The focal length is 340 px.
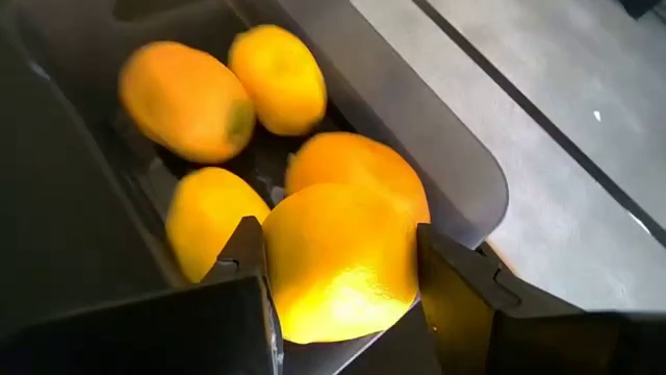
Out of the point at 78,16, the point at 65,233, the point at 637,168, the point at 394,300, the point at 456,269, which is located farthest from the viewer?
the point at 637,168

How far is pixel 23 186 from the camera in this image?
18.7 cm

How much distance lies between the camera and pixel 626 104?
1.464 meters

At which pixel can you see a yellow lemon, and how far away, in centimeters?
[338,260], 8.6 centimeters

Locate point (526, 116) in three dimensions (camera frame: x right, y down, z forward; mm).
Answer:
(771, -292, 1356)

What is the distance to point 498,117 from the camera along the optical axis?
1329 mm

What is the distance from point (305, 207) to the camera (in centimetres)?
9.5

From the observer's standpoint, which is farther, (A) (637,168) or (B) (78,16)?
(A) (637,168)

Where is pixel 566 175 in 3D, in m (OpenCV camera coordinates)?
(0.881, -0.051, 1.277)

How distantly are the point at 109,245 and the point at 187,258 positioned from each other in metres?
0.068

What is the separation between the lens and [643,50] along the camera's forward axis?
164.0 centimetres

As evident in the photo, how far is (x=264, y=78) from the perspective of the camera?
0.607 ft

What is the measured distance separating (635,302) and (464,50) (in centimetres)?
111.4

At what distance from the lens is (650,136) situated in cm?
140.9

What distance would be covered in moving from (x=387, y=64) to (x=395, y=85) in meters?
0.012

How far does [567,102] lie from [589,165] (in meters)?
0.289

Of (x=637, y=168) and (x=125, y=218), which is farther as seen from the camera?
(x=637, y=168)

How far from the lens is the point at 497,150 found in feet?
4.152
